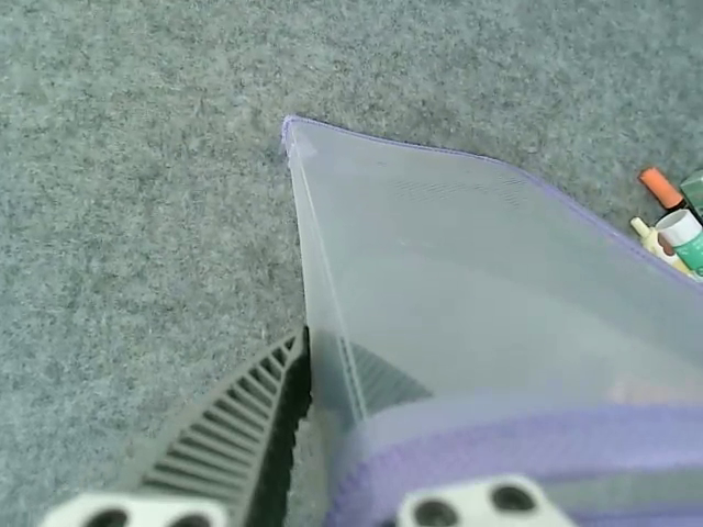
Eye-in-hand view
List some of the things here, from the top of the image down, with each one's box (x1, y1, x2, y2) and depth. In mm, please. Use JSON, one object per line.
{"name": "white green bottle", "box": [655, 210, 703, 281], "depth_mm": 282}
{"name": "cream yellow bottle", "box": [631, 217, 692, 276], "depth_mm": 289}

